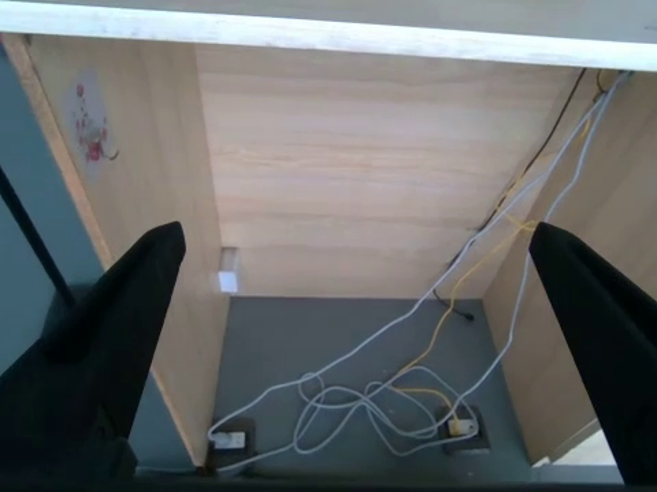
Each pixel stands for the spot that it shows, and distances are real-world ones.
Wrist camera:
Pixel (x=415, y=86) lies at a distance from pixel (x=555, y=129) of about 30.1 cm.
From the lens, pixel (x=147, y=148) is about 52.8 cm away.
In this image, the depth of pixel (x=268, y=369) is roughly 112.5 cm.
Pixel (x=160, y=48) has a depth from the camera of 59.1 cm.
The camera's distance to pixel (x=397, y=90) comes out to 84.4 cm.
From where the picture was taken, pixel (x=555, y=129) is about 90.4 cm away.
